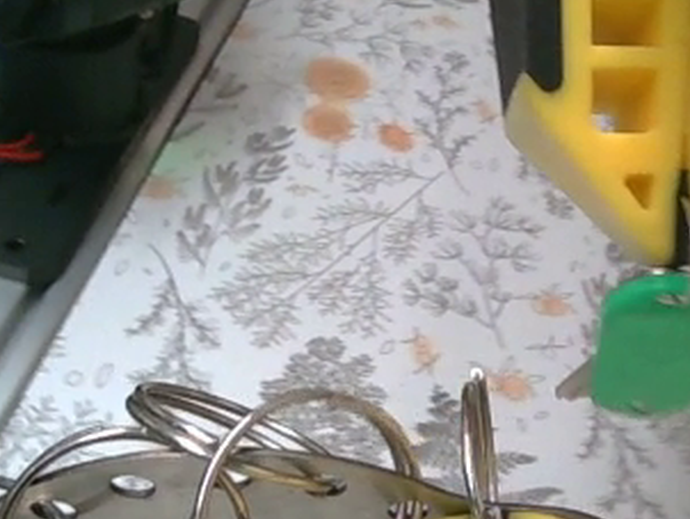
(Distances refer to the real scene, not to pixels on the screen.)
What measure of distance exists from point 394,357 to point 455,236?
0.286 feet

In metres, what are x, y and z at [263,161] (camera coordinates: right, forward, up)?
(-0.041, 0.476, 0.052)

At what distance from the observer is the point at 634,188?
13.6 cm

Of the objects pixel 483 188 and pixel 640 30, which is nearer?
pixel 640 30

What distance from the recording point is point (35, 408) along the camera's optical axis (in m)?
0.365

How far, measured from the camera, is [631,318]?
5.69 inches

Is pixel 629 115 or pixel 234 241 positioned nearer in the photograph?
pixel 629 115

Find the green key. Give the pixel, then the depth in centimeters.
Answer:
(663,348), 14.7 centimeters

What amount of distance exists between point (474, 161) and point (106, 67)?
20.5 centimetres

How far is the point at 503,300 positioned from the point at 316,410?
0.380ft

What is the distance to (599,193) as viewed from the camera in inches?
5.29

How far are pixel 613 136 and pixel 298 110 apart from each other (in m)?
0.385

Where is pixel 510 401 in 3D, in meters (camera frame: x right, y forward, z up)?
(0.076, 0.403, -0.064)

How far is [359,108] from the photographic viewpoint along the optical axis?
51.7cm

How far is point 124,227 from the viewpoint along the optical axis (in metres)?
0.430

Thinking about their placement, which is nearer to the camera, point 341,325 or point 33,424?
point 33,424

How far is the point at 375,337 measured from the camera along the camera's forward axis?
0.414m

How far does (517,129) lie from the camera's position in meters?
0.143
